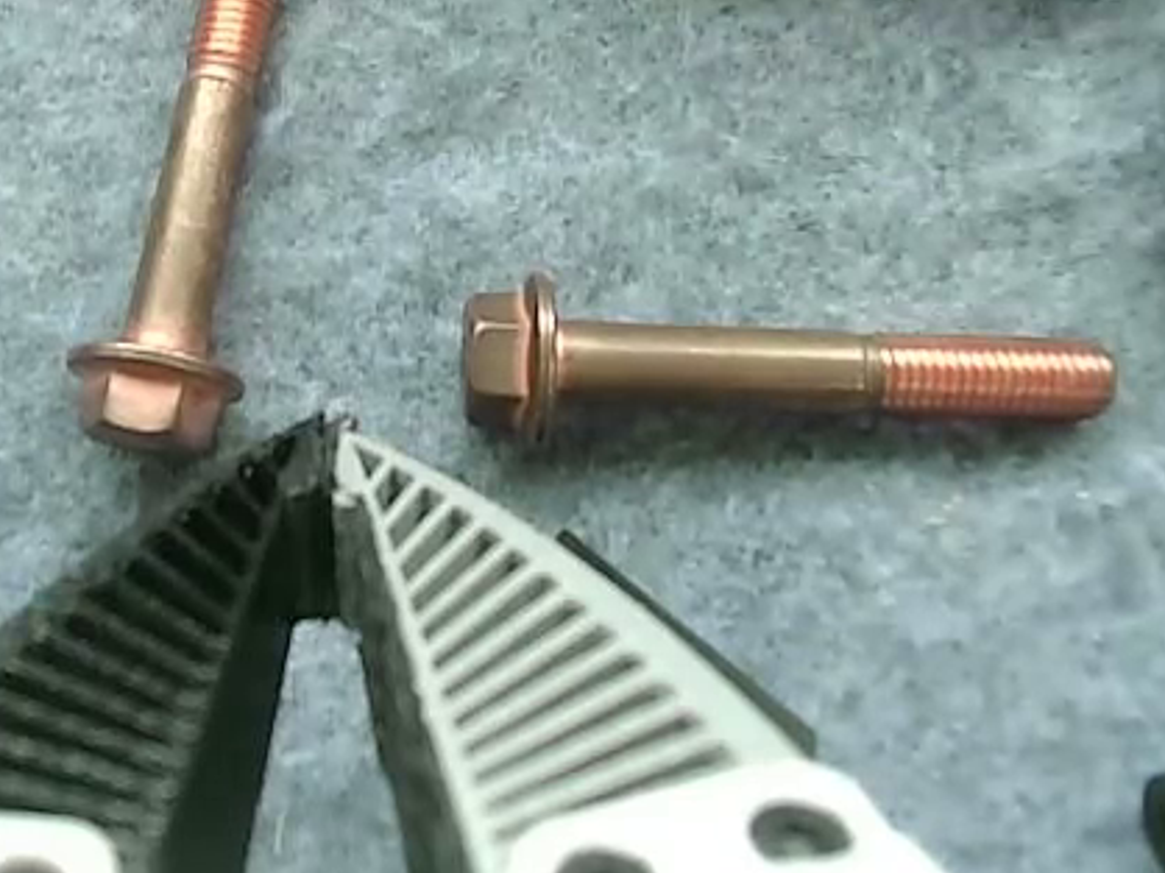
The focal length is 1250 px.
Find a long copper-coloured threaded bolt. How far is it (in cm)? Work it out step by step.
Position in the image: (533, 358)
Edges: (463, 359), (1029, 339)
Size in pixels = √((1029 - 463)² + (359 - 339)²) = 566 px
True size ≈ 6.7 cm
Depth = focal length × true size / size in pixels = 1250 × 6.7 / 566 = 14.8 cm
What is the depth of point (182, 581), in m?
0.103
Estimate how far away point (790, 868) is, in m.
0.071
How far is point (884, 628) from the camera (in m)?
0.144
